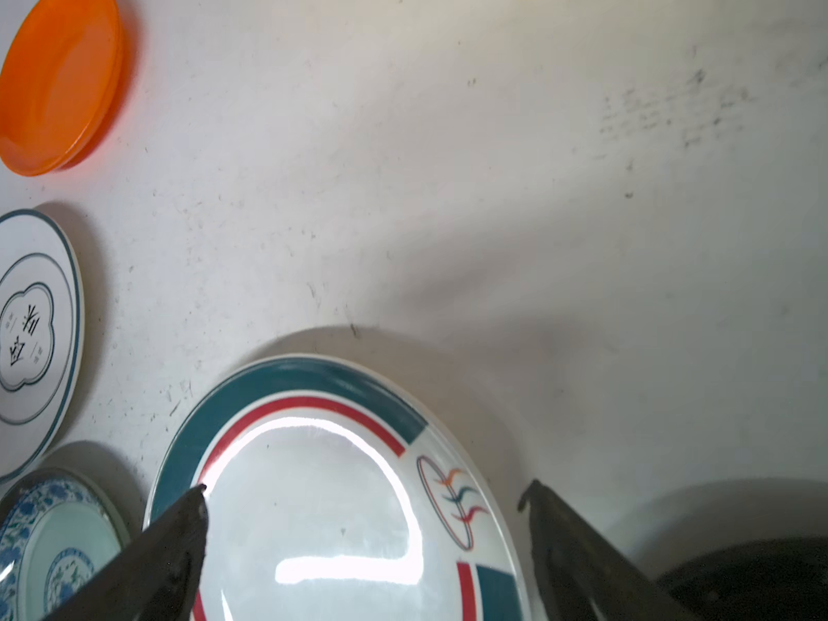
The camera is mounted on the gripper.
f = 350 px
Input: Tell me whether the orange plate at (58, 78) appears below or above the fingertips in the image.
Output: In the image, the orange plate at (58, 78) is above the fingertips.
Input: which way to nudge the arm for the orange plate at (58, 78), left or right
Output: Left, as far as I can tell.
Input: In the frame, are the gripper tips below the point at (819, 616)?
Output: No.
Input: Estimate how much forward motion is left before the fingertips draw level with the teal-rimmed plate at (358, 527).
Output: Looks like 3.7 centimetres.
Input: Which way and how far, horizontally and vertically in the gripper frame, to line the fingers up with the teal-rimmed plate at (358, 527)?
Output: The gripper should go 0.5 centimetres left and 6.5 centimetres down.
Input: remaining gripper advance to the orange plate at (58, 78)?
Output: Approximately 27.2 centimetres.
